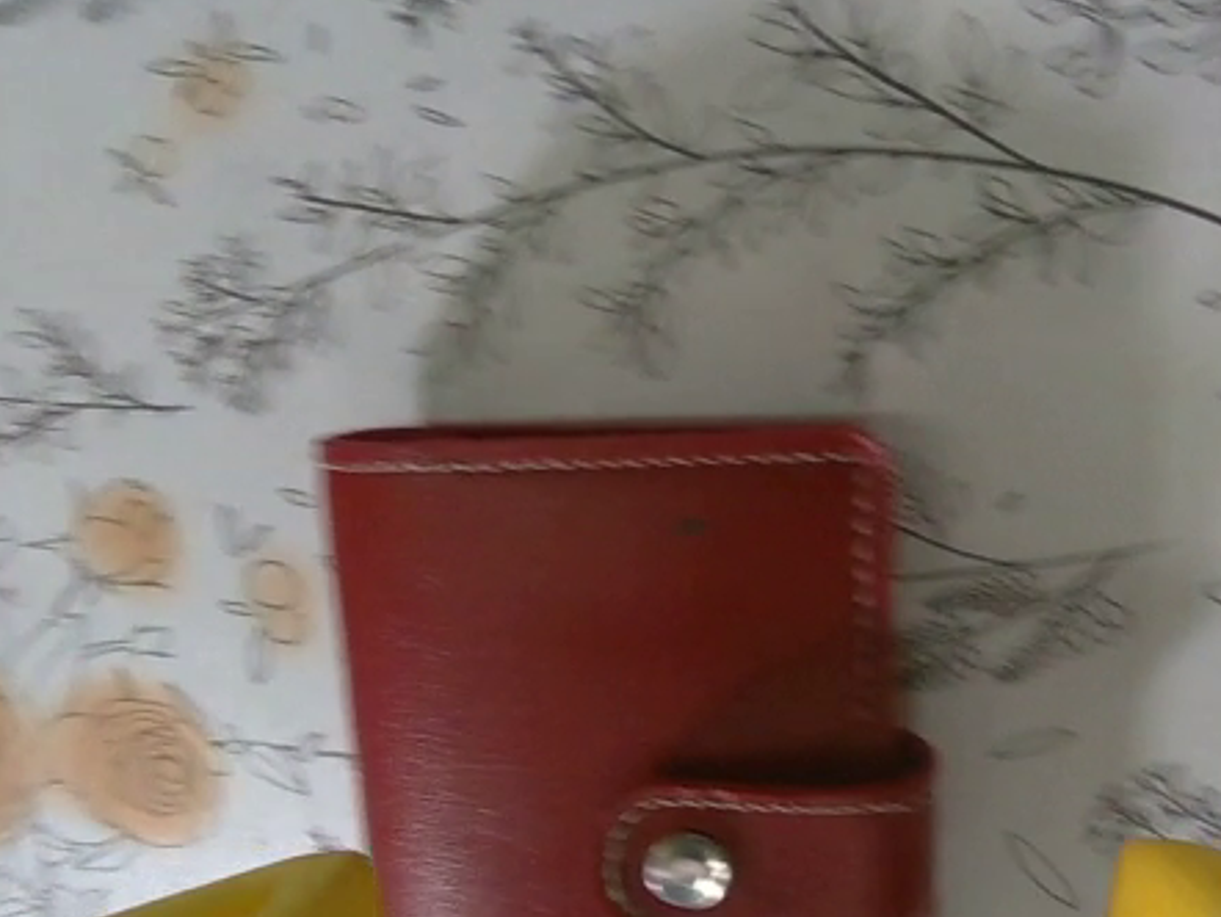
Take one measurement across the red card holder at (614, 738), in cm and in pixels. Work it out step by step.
Real size ≈ 7.4 cm
Edge pixels: (364, 795), (932, 785)
Apparent size = √((932 - 364)² + (795 - 785)²) = 568 px
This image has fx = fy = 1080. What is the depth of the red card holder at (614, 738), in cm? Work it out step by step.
Depth = focal length · real size / apparent size = 1080 · 7.4 / 568 = 14.1 cm
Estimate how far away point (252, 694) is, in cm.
16.8
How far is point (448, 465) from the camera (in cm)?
13.1
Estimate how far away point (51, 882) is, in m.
0.184
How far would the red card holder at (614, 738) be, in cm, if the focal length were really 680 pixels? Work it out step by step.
Depth = focal length · real size / apparent size = 680 · 7.4 / 568 = 8.9 cm
